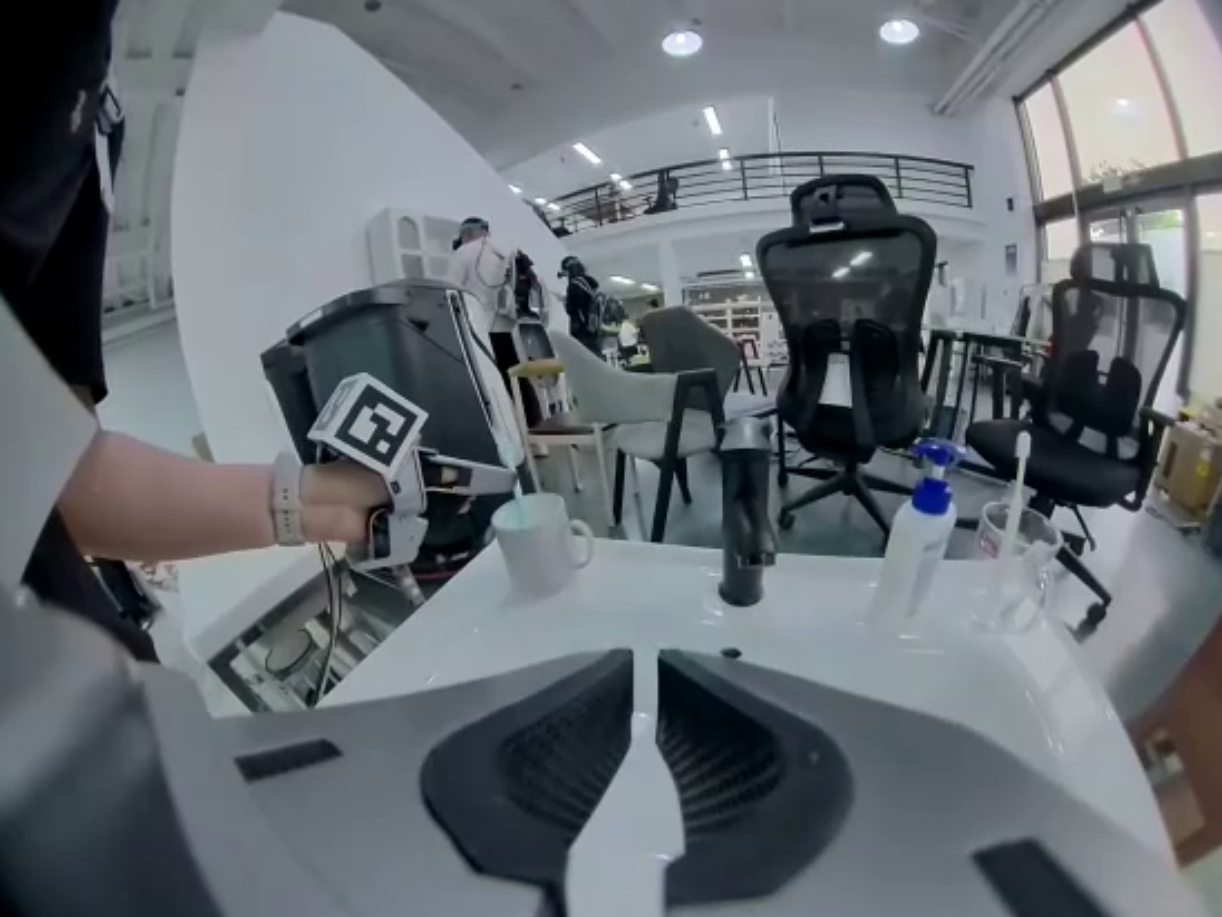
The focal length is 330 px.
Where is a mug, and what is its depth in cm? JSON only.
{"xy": [531, 545], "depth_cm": 33.0}
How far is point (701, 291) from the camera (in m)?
5.050
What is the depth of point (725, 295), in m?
4.994
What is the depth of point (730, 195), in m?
4.319
